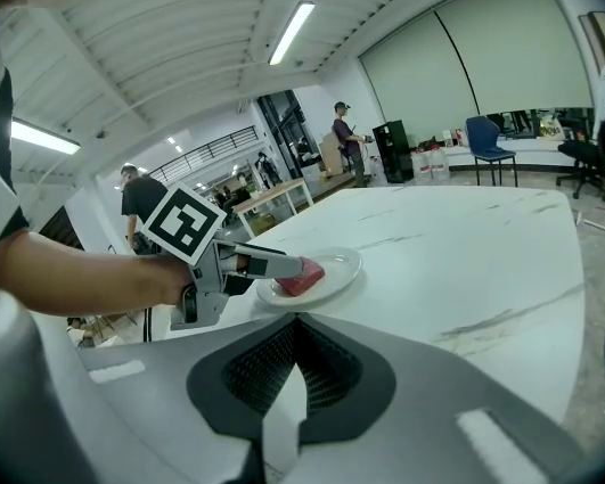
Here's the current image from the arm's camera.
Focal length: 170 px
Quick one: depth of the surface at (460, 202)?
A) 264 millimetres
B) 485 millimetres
A
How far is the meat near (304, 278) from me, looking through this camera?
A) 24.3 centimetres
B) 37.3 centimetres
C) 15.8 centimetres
A
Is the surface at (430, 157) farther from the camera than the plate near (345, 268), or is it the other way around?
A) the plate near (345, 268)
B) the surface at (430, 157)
B
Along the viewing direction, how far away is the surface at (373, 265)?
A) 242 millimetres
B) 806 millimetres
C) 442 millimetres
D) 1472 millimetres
A
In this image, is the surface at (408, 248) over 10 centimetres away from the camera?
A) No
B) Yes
B
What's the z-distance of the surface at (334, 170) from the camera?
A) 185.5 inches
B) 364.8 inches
A
